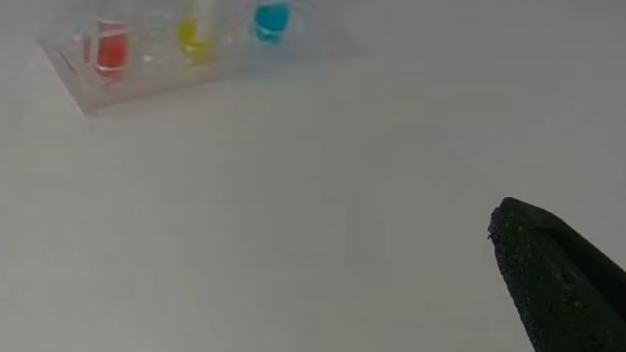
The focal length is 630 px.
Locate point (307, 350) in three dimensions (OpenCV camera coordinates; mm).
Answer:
(-4, 106, 382)

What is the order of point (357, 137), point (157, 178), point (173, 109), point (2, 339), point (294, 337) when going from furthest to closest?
point (357, 137), point (173, 109), point (157, 178), point (294, 337), point (2, 339)

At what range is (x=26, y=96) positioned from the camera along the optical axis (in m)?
0.424

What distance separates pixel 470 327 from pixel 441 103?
0.216 m

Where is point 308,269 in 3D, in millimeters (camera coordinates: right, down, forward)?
(-4, 62, 421)

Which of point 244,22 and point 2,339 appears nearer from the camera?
point 2,339

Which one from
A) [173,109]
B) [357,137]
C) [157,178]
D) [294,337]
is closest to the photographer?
[294,337]

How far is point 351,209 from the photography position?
46.7 centimetres

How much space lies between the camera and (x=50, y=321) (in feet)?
1.091

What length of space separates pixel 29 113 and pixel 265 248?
0.187 m

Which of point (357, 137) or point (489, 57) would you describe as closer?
point (357, 137)

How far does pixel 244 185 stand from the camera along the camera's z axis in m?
0.446

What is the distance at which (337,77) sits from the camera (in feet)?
1.816

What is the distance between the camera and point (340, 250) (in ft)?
1.443

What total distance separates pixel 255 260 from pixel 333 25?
0.271 metres

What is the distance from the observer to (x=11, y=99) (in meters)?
0.418

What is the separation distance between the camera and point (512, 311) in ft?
1.497

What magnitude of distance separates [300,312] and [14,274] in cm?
17.7

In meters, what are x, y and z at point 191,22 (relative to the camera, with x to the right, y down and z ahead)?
(-0.101, -0.127, 0.528)

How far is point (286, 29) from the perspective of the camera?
568 mm

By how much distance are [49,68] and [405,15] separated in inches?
13.72

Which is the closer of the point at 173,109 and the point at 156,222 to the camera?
the point at 156,222

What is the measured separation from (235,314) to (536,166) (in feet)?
1.014
